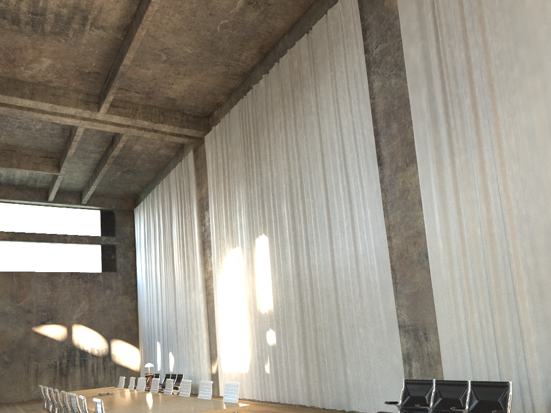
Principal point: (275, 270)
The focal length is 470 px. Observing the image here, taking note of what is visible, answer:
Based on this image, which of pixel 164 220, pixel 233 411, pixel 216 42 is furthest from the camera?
pixel 164 220

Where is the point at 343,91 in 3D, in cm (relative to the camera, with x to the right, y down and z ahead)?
(142, -374, 989)

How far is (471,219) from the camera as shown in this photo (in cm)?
726

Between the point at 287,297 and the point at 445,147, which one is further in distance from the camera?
the point at 287,297

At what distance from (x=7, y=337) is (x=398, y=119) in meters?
18.7

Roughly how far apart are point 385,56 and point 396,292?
179 inches

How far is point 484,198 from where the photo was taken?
7062 mm

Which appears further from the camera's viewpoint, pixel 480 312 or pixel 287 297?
pixel 287 297

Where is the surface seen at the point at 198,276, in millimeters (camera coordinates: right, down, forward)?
(-2651, 217, 16347)

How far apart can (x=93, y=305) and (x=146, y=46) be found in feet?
44.3

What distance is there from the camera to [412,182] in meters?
8.49

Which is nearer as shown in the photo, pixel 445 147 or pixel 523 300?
pixel 523 300

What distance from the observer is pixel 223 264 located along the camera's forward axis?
1464 centimetres

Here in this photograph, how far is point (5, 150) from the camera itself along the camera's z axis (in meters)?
17.4

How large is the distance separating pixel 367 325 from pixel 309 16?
24.5 feet

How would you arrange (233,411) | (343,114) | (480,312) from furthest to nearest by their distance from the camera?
(343,114) → (480,312) → (233,411)

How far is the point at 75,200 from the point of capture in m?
22.3

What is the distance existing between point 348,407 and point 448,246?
3.93 meters

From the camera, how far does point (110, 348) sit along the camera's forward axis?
877 inches

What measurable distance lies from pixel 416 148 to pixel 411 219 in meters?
1.24

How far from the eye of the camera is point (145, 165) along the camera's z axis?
19.8m

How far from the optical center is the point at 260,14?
37.3 feet

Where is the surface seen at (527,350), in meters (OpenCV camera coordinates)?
(3.43, 1.09, 6.46)
